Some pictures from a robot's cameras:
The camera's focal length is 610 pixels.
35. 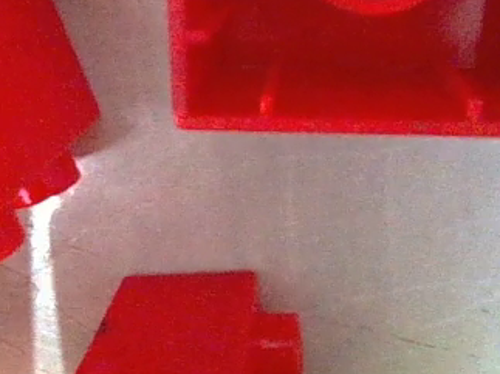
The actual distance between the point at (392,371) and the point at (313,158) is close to 3.4cm.
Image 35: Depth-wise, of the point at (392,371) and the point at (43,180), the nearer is the point at (43,180).
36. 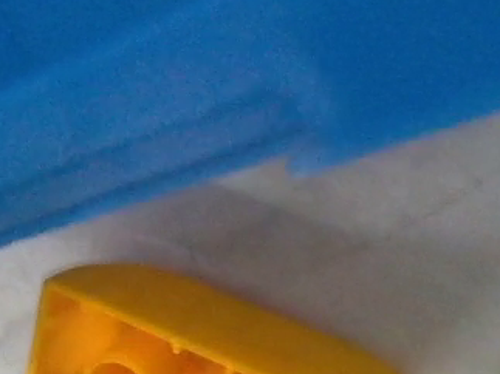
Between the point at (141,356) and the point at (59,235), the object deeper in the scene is the point at (59,235).
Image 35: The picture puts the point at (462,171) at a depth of 7.4cm.
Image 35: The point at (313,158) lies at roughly 7.5cm from the camera.
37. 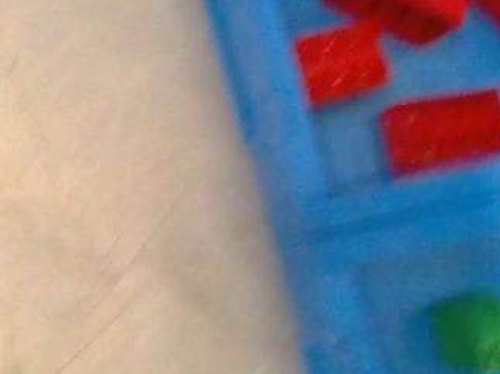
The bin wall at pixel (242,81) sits 25.3cm from the camera.
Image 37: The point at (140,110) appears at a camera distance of 26.6cm.
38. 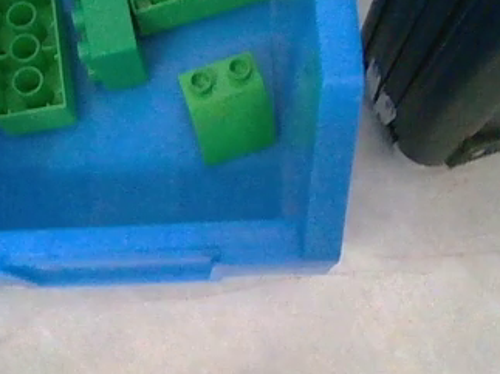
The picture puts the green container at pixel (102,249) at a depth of 20.5cm.
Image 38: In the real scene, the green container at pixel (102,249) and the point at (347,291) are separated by 10.3cm, point to point.
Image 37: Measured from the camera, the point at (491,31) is 35.7cm away.
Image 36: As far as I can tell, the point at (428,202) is 9.8cm from the camera.
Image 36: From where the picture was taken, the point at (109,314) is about 9.2cm away.
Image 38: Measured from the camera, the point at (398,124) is 24.0cm away.
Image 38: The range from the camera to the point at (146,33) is 27.5cm.
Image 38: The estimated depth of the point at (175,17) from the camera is 27.3cm.
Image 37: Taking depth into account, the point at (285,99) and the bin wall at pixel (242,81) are 2.8cm apart.
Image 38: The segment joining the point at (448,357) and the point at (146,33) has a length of 18.9cm.
